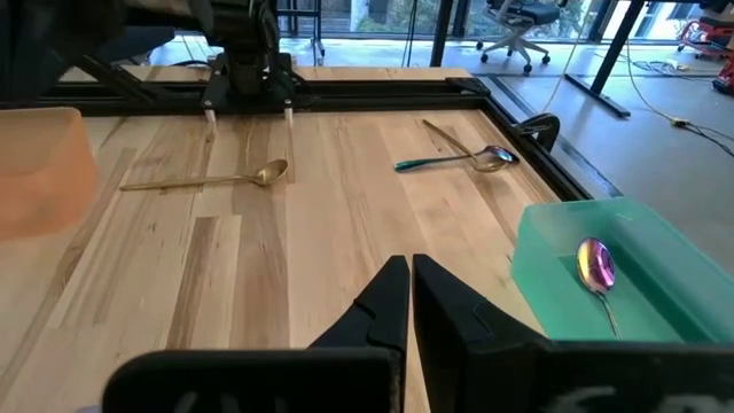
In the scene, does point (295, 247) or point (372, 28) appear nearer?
point (295, 247)

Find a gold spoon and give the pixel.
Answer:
(209,180)

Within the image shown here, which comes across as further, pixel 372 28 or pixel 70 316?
pixel 372 28

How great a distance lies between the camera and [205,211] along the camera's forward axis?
0.381 m

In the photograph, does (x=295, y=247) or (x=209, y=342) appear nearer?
(x=209, y=342)

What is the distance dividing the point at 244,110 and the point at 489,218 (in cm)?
36.4

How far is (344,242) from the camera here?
1.192 feet

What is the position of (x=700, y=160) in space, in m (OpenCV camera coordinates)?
(2.041, -0.298, 2.313)

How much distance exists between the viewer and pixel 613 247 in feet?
1.180

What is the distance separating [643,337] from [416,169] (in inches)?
11.10

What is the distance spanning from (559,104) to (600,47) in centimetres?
146.5

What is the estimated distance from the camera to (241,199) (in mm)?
400

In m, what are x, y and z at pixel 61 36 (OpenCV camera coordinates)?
(-0.192, -0.105, 0.227)

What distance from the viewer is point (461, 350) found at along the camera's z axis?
60mm

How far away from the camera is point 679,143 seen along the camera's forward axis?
8.054 ft

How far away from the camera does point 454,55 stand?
342.3 cm

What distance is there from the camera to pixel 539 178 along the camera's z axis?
18.71 inches

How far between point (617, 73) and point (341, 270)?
4011 millimetres
